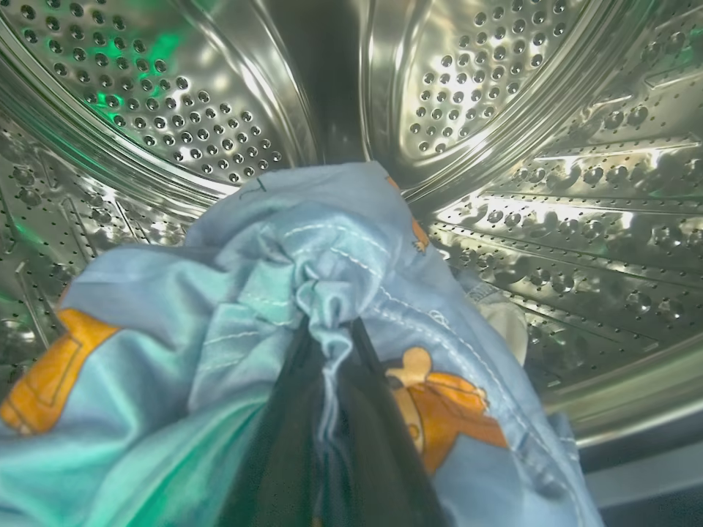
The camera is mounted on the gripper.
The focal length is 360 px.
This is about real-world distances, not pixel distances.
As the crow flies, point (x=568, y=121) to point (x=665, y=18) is 9 cm.
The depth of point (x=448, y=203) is 37 cm.
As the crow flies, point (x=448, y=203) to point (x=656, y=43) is 19 cm.
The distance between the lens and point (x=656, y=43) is 24 cm.
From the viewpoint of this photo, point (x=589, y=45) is 27 cm away.
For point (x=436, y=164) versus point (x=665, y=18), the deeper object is point (x=436, y=164).
